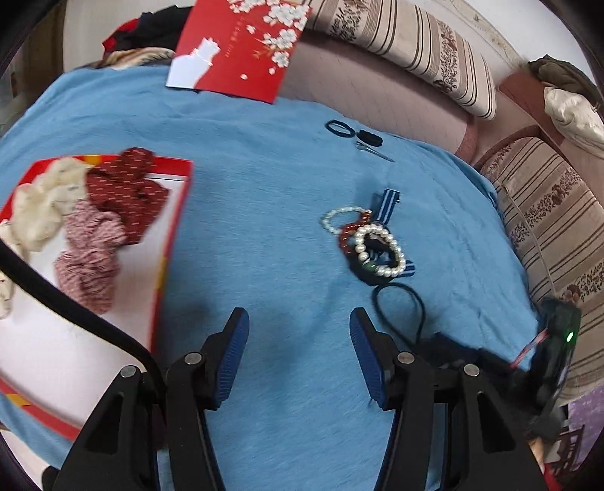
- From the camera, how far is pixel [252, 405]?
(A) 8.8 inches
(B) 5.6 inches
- (B) 5.6 inches
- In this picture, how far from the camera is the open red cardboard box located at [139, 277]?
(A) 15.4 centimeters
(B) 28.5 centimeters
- (A) 15.4 centimeters
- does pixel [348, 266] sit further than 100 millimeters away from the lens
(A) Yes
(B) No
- (A) Yes
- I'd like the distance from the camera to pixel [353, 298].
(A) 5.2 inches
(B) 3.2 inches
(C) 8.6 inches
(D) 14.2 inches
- (C) 8.6 inches
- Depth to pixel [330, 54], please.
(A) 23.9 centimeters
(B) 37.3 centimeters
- (B) 37.3 centimeters
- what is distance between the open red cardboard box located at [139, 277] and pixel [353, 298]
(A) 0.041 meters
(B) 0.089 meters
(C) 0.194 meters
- (C) 0.194 meters
